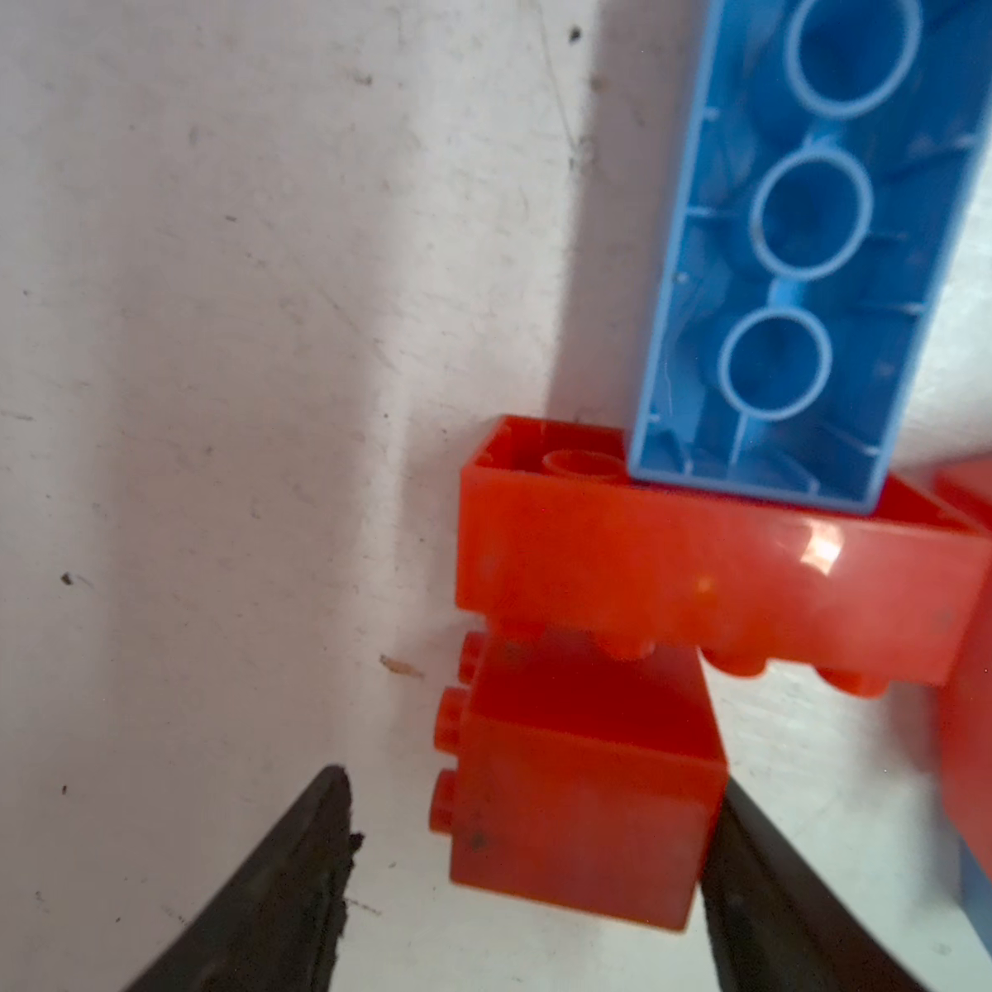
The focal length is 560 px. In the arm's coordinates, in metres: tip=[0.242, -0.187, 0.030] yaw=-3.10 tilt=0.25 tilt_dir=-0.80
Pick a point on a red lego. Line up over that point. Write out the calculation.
Red lego: at (584, 798)
Going straight down, the gripper lands at: (519, 807)
Error right in the picture ≈ 0.012 m
Error up in the picture ≈ 0.014 m
Picture right, in the arm's axes = (cos(yaw), sin(yaw)) = (cos(-3.10), sin(-3.10)) = (-0.999, -0.042)
Picture up, in the arm's axes = (-sin(yaw), cos(yaw)) = (0.042, -0.999)
Move = error right × picture right + error up × picture up = 0.012 × (-0.999, -0.042) + 0.014 × (0.042, -0.999) = (-0.011, -0.014) m
Goal = tip + move = (0.242, -0.187) + (-0.011, -0.014) = (0.231, -0.201) m
Length of the move = √((-0.011)² + (-0.014)²) = 0.018 m
Lined up before the move (within 0.02 m)? 0.018 < 0.02, so yes
